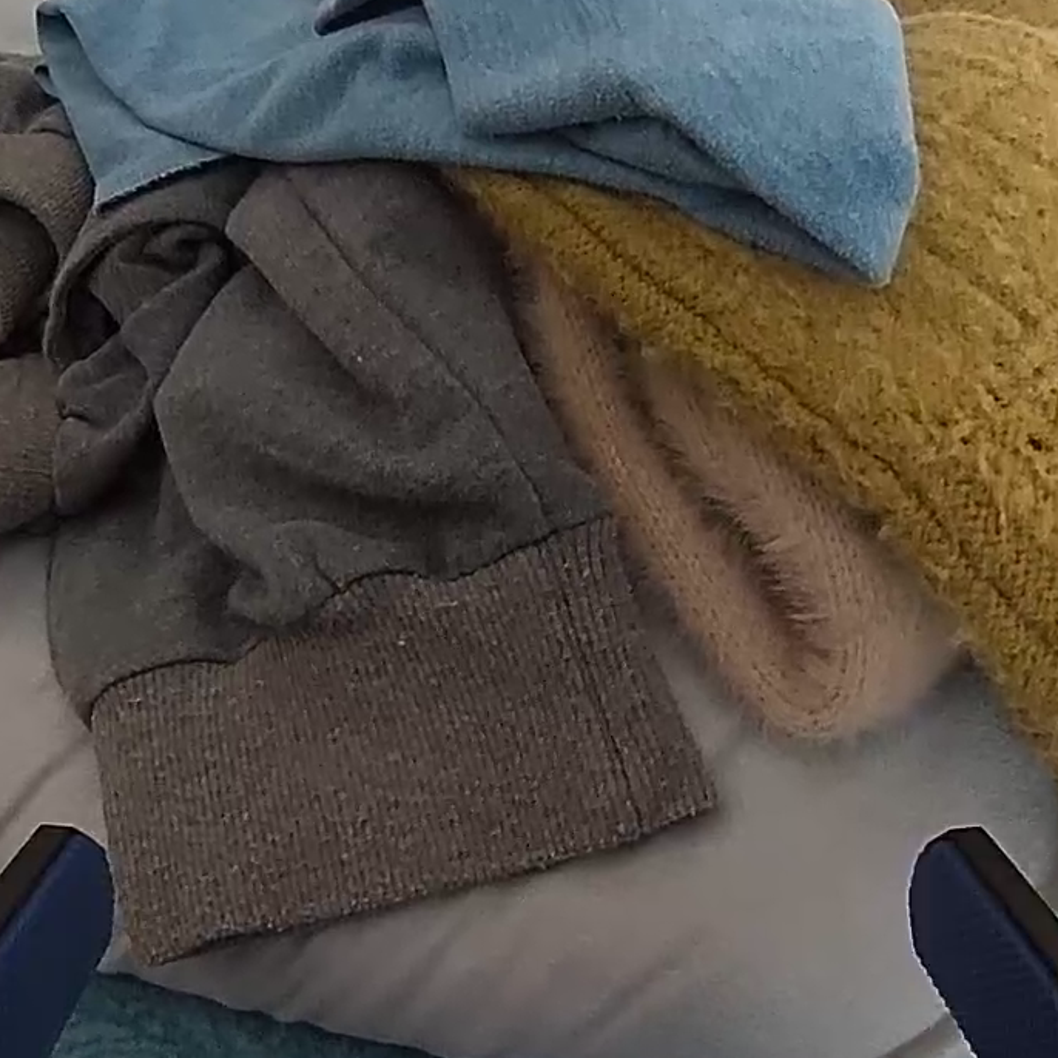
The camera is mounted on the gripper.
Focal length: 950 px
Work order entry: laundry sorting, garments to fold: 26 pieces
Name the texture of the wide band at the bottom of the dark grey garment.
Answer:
Ribbed knit
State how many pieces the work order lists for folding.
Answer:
The work order lists 26 pieces for folding.
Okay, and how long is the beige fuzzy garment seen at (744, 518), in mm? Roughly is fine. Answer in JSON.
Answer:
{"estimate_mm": 85}
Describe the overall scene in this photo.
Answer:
Several soft garments are piled loosely on a pale, wrinkled fabric surface, including dark grey, blue, mustard yellow and fuzzy pinkish-brown ones. Two dark blue gripper fingers reach in from the lower left and lower right corners, and a bit of teal fabric shows along the bottom edge.
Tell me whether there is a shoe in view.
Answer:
No, there isn't.
